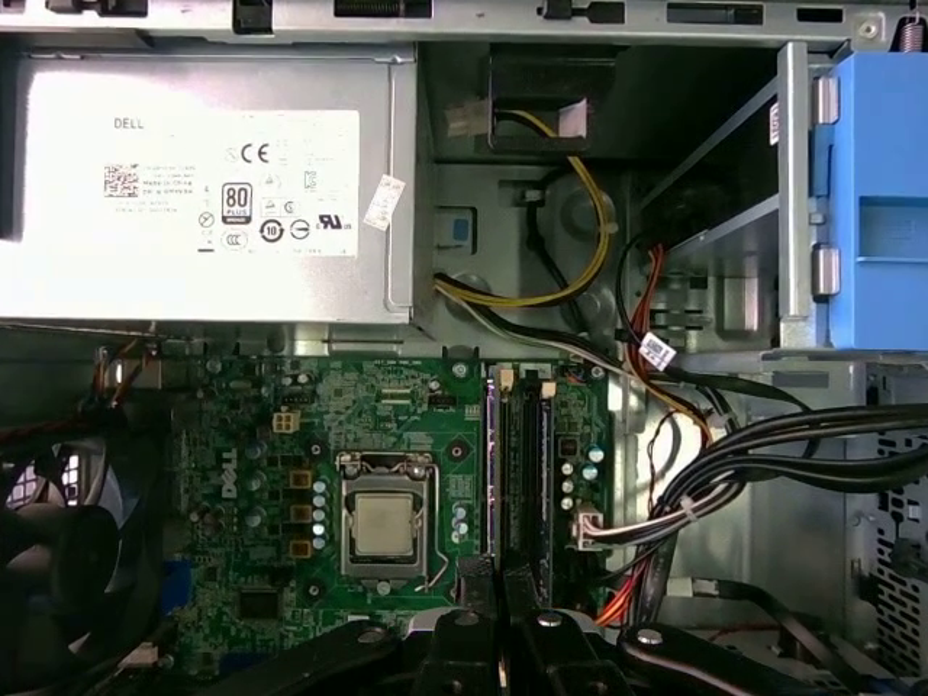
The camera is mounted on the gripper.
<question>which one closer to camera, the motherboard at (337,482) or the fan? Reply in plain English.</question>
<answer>Closer: the fan</answer>
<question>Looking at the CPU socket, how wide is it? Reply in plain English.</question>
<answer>About 4.5 cm, judging by the image.</answer>
